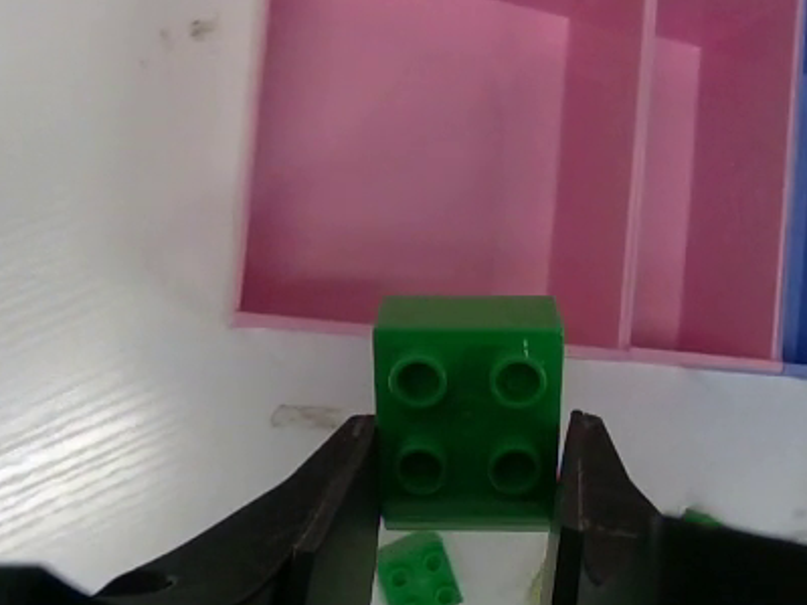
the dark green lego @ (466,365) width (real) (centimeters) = 3.2
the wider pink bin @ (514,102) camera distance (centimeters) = 36.8
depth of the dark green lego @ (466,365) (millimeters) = 137
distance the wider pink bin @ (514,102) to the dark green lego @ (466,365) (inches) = 10.3
